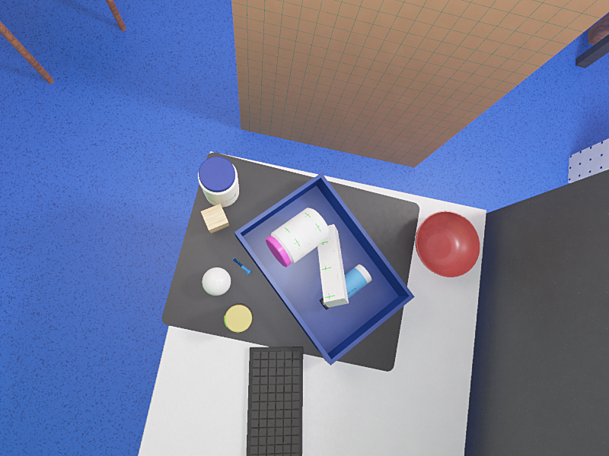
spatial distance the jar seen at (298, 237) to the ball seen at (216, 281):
21.6 centimeters
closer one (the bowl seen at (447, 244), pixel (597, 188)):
pixel (597, 188)
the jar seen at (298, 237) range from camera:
88.9 centimeters
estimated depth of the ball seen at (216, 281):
91.3 centimeters
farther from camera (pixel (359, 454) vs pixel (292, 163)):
pixel (292, 163)
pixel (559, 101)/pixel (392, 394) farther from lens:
pixel (559, 101)
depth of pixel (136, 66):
170.9 centimeters
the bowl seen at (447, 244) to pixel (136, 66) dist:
148.3 centimeters
